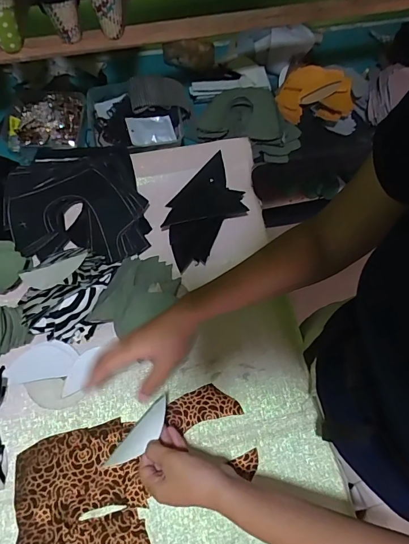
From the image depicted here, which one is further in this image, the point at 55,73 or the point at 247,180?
the point at 55,73

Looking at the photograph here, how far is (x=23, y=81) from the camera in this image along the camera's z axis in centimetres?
96.8

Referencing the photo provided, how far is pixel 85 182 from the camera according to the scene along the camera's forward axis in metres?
0.64

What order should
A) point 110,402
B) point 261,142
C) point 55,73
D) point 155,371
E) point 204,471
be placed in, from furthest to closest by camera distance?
point 55,73 → point 261,142 → point 110,402 → point 155,371 → point 204,471

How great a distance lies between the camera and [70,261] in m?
0.56

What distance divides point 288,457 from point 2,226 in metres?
0.56

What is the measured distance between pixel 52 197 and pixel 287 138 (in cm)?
53.3

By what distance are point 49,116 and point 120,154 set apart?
10.13 inches

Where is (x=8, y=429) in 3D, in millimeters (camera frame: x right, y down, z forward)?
(-262, 211, 513)

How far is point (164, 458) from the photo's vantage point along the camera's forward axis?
1.316 feet

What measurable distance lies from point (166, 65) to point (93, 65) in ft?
0.61

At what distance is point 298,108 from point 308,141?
0.09 metres

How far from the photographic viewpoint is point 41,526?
457mm

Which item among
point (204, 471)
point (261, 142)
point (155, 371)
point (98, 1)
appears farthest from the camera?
point (261, 142)

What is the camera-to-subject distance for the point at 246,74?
2.992 ft

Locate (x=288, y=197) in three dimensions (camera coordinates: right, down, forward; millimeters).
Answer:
(284, -254, 1294)

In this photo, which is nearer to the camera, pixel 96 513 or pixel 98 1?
pixel 96 513

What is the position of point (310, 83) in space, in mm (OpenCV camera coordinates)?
(251, -446, 907)

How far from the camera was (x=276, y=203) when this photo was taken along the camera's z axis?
1.31 m

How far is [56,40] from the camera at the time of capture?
25.52 inches

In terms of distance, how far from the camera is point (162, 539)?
1.540 feet

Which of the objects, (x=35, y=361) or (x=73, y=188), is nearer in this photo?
(x=35, y=361)

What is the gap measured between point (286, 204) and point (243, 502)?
1.10 meters
